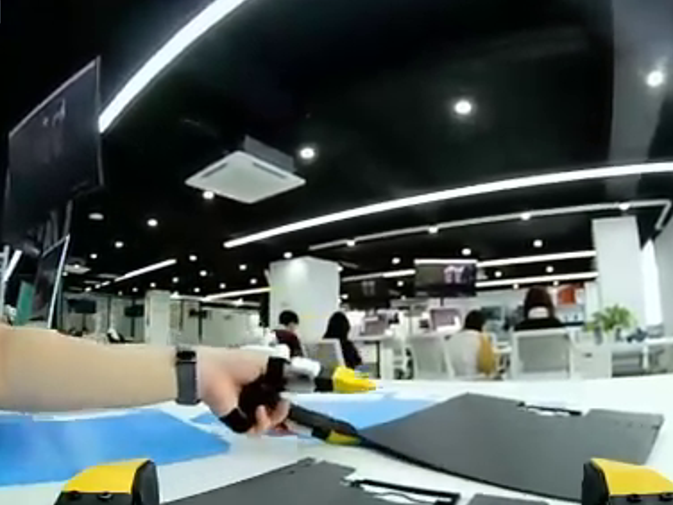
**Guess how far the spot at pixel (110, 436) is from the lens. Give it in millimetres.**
398

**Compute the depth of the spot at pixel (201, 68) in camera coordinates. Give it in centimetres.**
275.5

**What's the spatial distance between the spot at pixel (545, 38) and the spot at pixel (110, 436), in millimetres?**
3315

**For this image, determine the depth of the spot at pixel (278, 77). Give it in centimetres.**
296.9

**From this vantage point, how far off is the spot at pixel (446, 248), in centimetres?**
620.5

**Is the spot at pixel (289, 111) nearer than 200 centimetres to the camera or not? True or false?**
false

